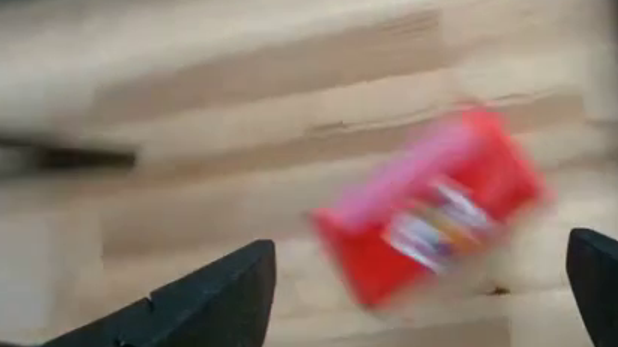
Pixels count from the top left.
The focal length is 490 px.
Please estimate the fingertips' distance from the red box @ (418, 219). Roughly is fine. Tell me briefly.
Something like 0.06m.
